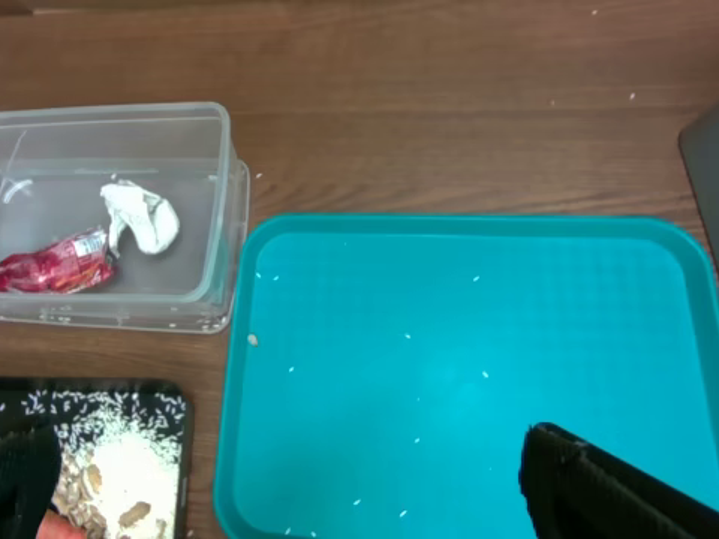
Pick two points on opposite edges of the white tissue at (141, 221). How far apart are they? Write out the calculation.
True size ≈ 6.5 cm
Opposite edges: (136, 185), (147, 253)
Size in the image = √((147 − 136)² + (253 − 185)²) = 69 px
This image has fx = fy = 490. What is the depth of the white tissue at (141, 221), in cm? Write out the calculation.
Distance from the camera = focal length × true size ÷ size in the image = 490 × 6.5 ÷ 69 = 46.2 cm
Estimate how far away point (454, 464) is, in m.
0.401
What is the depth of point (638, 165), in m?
0.462
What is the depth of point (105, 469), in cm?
44.2
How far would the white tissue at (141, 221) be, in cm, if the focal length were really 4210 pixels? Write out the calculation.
Distance from the camera = focal length × true size ÷ size in the image = 4210 × 6.5 ÷ 69 = 396.6 cm
